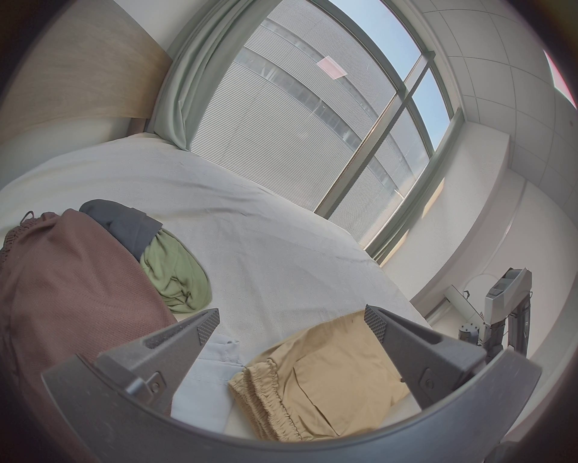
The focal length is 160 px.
Input: closer one? the spot at 358,287 / the spot at 322,175
Output: The closer one is the spot at 358,287.
Input: Please compute the straight-line distance between the spot at 412,199 and the spot at 298,104.
Output: It's about 170 cm.
Input: Find the distance between the spot at 412,199 and the camera.
Output: About 161 cm from the camera.
Input: From the spot at 322,175, how far is the spot at 358,287?
Output: 108 cm
